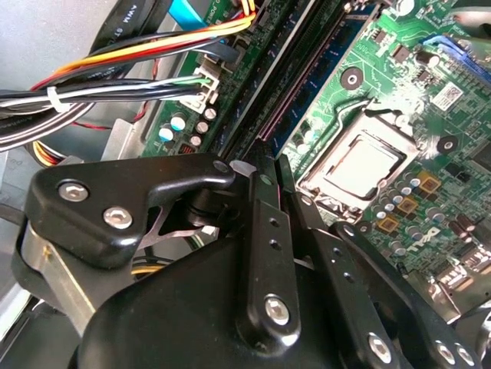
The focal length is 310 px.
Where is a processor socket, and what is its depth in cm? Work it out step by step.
Position in the image: (370, 155)
Endpoints: (321, 205), (396, 127)
Span in pixels = sqrt((396 - 321)**2 + (205 - 127)**2) = 108 px
Real span ~ 6.4 cm
Distance = focal length * real span / span in pixels = 310 * 6.4 / 108 = 18.4 cm
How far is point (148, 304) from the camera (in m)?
0.062
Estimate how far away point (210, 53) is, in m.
0.116
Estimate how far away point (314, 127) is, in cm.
17.3
